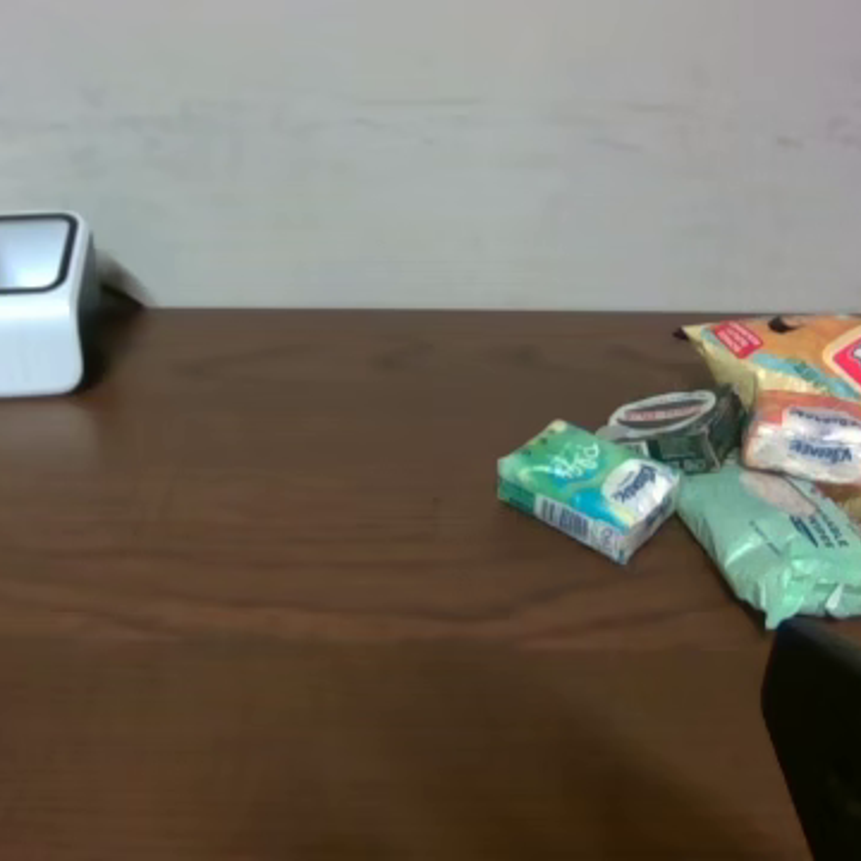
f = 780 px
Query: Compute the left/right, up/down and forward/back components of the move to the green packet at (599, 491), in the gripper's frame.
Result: 11.6 cm right, 10.8 cm down and 24.9 cm forward
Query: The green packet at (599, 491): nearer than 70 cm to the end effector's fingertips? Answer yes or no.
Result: Yes
